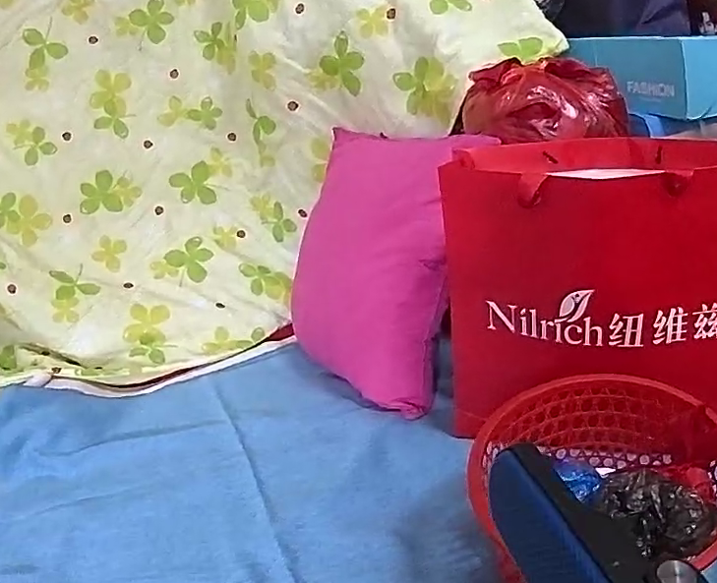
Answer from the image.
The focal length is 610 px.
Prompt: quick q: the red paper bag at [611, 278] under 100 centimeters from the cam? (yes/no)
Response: yes

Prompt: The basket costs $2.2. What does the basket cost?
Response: The basket costs $2.2.

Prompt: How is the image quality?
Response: Evenly lit, slightly soft

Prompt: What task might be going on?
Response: Possibly tidying household items

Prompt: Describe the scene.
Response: A pink pillow leans between a leaf-patterned cloth and a red shopping bag on a blue fabric surface. In front of the bag is a red plastic basket holding plastic bags and a dark blue object. A red plastic bundle and a blue box sit in the background.

